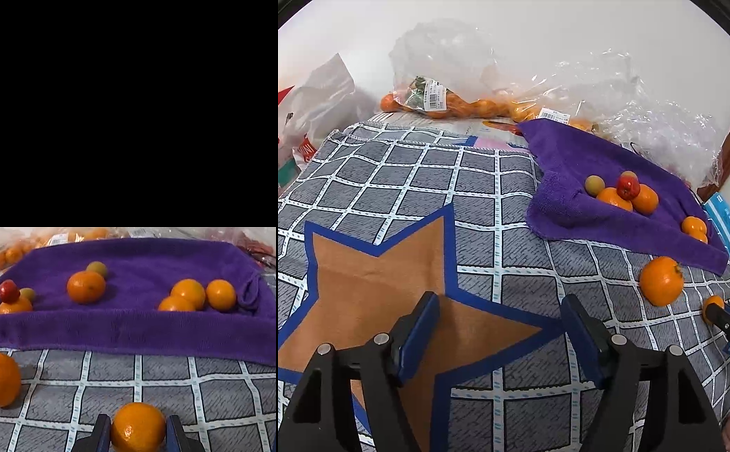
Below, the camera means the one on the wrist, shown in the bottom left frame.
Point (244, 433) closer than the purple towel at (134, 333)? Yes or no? Yes.
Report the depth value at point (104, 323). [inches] Estimated at 6.5 in.
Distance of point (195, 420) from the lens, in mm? 130 mm.
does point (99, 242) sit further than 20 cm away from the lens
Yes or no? Yes.
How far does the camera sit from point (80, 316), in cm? Approximately 16.5 cm.
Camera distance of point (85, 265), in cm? Its depth is about 31.6 cm.
